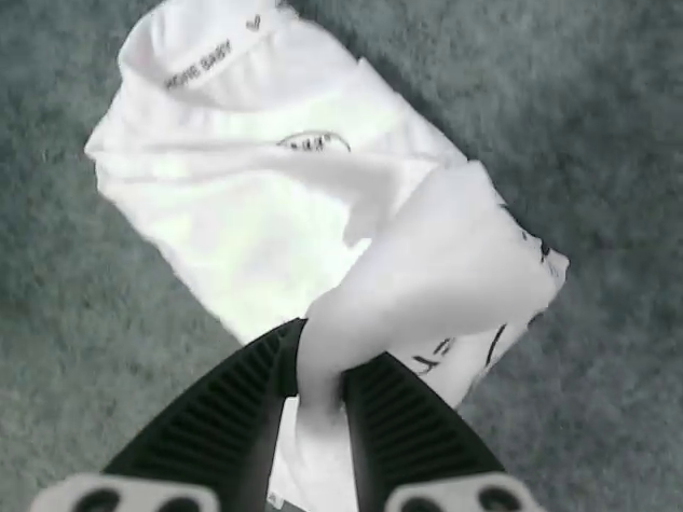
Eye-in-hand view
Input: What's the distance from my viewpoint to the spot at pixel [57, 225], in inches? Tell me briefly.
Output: Looking through the camera, the spot at pixel [57, 225] is about 8.3 inches away.
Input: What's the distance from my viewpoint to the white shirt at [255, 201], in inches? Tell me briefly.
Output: Looking through the camera, the white shirt at [255, 201] is about 7.6 inches away.
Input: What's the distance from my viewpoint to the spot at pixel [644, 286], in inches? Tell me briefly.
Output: Looking through the camera, the spot at pixel [644, 286] is about 8.6 inches away.
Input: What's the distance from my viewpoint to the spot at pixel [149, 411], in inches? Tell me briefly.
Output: Looking through the camera, the spot at pixel [149, 411] is about 9.4 inches away.
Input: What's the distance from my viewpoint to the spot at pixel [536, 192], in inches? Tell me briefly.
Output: Looking through the camera, the spot at pixel [536, 192] is about 8.1 inches away.
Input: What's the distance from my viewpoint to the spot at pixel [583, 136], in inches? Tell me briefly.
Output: Looking through the camera, the spot at pixel [583, 136] is about 7.9 inches away.
